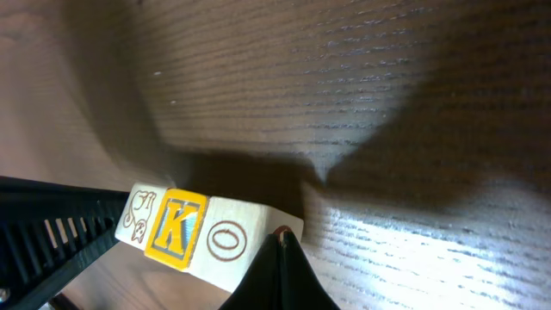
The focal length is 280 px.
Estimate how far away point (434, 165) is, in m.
0.083
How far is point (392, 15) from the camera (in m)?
0.078
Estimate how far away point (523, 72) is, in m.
0.066
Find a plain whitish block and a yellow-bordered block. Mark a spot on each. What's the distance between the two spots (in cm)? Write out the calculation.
Plain whitish block: at (144, 201), depth: about 13.5 cm
Yellow-bordered block: at (181, 213), depth: about 11.9 cm
Offset in the image plane: about 2.3 cm
Depth offset = 13.5 - 11.9 = 1.6 cm
Total distance = sqrt(offset in the image plane^2 + depth offset^2) = sqrt(2.3^2 + 1.6^2) = 2.8 cm
